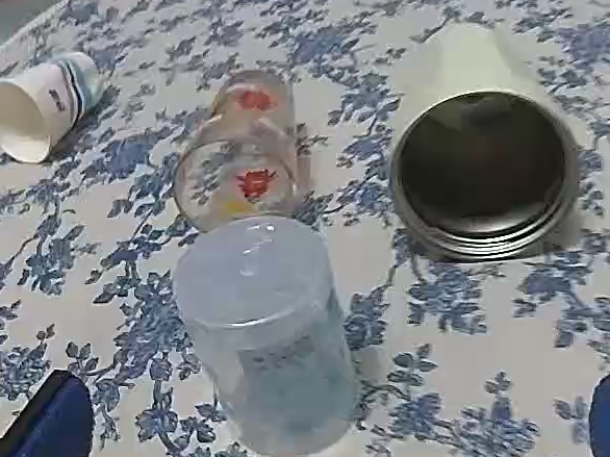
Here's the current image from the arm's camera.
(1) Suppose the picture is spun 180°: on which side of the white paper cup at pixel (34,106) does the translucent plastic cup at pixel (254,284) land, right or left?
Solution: left
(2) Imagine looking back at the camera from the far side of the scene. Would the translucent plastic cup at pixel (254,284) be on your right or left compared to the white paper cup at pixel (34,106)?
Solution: left
